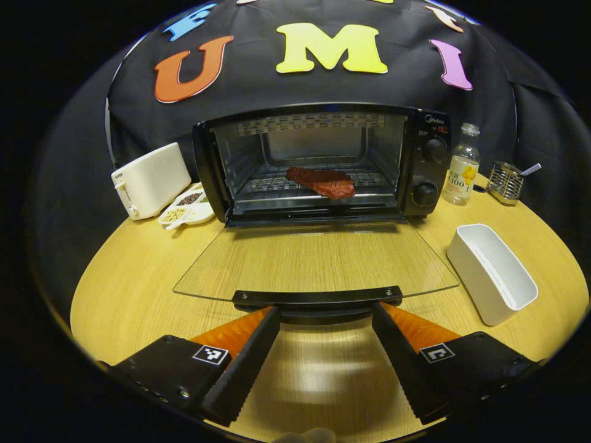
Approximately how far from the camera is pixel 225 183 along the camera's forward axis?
0.27 m

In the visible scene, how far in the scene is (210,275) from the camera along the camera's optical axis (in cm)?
23.4

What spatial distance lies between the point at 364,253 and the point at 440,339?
17.1cm

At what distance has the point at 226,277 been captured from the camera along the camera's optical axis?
0.23 m

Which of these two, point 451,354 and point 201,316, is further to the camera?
point 201,316

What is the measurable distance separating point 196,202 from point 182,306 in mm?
270

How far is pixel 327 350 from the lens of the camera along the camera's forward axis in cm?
13.6

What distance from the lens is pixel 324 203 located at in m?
0.27

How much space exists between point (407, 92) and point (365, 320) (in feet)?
2.20

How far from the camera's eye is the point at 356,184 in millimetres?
292

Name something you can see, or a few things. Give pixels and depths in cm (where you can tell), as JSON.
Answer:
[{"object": "wire rack", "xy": [268, 184]}, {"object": "wire-mesh holder", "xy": [504, 182]}, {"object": "black door handle", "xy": [317, 298], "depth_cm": 14.7}, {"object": "oblong white tub", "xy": [489, 272]}, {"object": "black electric oven", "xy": [428, 166], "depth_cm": 19.8}, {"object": "white toaster", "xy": [149, 179]}]

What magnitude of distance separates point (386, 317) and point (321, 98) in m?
0.59

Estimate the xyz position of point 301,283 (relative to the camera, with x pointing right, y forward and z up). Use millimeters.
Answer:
(5, 209, -79)

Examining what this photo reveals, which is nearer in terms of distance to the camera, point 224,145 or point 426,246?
point 426,246

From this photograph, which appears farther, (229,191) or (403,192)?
(229,191)

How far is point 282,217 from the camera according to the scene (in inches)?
10.99

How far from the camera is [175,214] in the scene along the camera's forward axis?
14.35 inches

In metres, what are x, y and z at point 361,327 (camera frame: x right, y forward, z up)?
(0.057, 0.151, -0.112)
